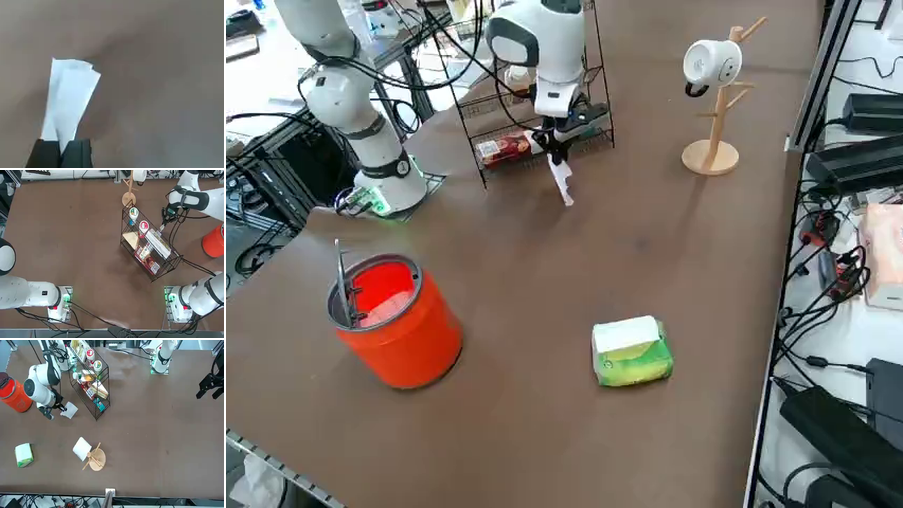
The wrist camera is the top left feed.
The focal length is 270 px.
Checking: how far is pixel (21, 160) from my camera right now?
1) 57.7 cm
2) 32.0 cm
2)
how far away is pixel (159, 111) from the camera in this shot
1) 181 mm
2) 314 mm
2)
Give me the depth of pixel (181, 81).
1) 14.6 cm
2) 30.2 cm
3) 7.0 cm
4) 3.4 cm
2)
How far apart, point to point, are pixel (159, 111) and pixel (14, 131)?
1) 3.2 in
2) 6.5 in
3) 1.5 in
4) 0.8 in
2)
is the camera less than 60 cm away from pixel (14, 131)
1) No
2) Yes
2)
